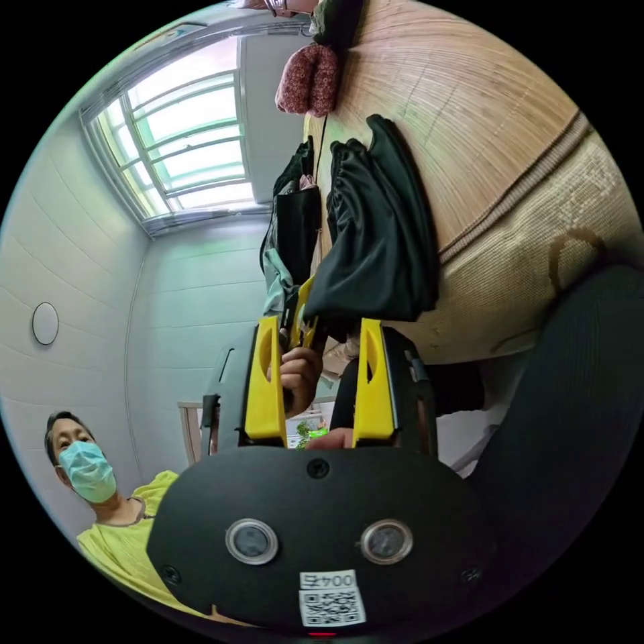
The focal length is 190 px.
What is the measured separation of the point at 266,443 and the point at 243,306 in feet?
9.035

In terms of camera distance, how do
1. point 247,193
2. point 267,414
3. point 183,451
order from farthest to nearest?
1. point 247,193
2. point 183,451
3. point 267,414

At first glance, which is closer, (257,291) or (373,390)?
(373,390)

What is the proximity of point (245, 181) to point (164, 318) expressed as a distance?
2.452 metres

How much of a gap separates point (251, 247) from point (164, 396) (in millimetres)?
2666

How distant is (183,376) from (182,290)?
1.298 meters

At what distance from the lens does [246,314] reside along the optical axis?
2.542m

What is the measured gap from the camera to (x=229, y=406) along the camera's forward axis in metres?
0.066

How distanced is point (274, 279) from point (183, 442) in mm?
2681

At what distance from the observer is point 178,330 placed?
2.265 meters

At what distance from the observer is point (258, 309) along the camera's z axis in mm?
2567

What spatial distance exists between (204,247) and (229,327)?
151.4 cm

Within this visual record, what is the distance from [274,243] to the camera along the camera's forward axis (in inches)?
40.69

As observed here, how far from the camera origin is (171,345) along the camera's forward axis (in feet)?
7.185

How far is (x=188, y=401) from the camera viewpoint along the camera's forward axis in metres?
2.081

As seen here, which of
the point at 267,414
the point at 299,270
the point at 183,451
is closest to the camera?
the point at 267,414

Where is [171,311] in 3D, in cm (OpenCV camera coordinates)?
(-229.8, -20.4, 229.8)

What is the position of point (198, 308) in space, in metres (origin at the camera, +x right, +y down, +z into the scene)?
(-1.837, -0.239, 2.412)

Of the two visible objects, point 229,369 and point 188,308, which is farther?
point 188,308

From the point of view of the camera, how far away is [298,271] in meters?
0.937

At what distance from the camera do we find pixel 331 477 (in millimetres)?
42

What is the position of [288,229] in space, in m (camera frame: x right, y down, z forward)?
(-0.168, -0.472, 0.850)

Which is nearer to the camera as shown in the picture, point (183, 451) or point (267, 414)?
point (267, 414)
